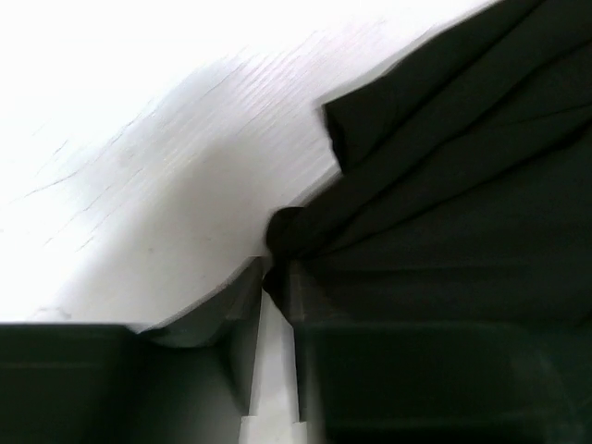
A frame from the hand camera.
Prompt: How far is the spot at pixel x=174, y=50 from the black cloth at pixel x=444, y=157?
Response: Around 102 mm, point to point.

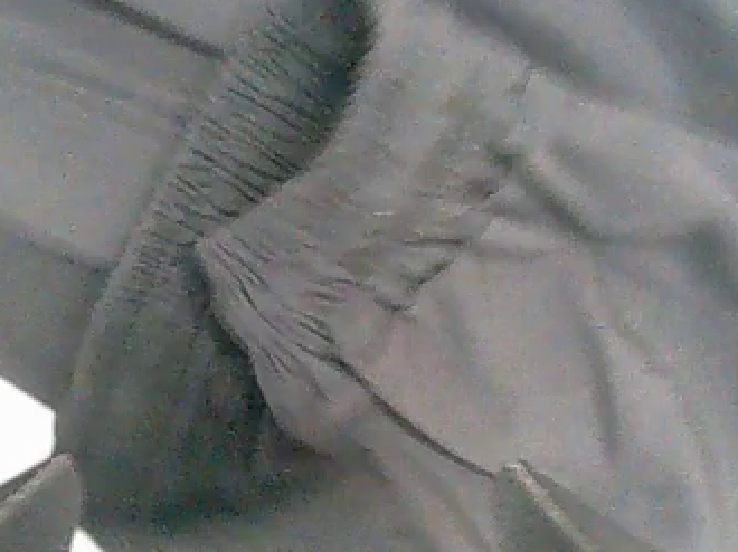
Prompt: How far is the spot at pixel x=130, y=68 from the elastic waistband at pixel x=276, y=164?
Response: Around 43 mm, point to point.

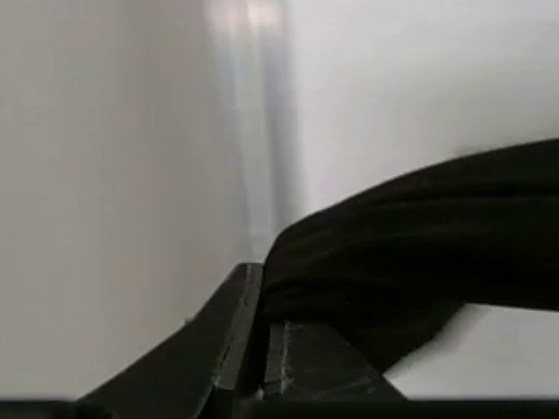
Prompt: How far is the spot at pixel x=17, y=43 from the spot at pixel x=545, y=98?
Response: Around 198 mm, point to point.

